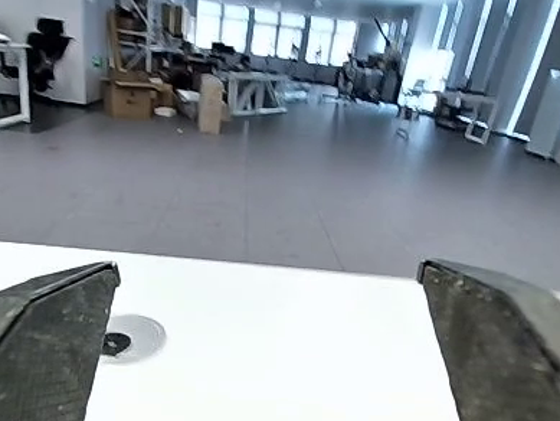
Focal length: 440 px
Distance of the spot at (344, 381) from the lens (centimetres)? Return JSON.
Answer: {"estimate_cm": 29.2}
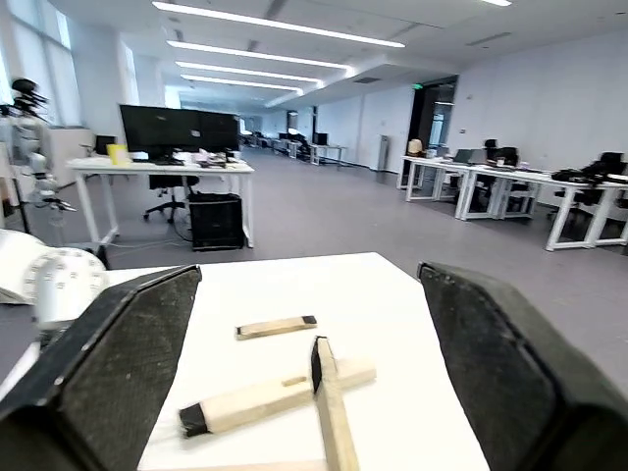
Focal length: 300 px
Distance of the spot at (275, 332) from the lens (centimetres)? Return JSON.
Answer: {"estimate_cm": 44.1}
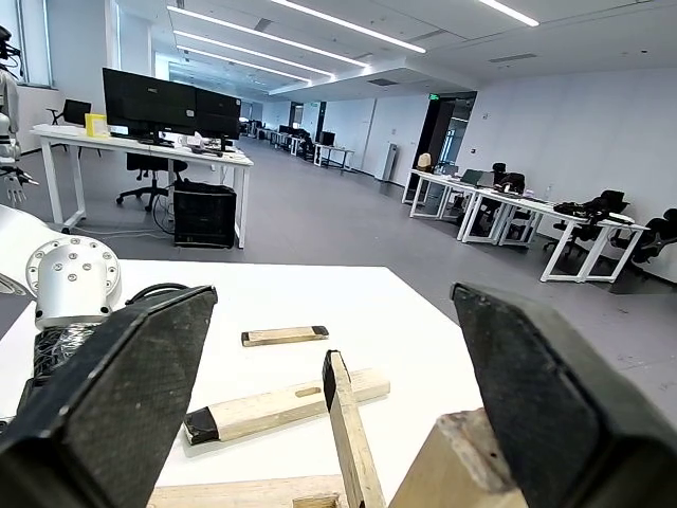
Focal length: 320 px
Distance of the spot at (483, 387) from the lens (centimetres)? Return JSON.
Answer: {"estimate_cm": 7.8}
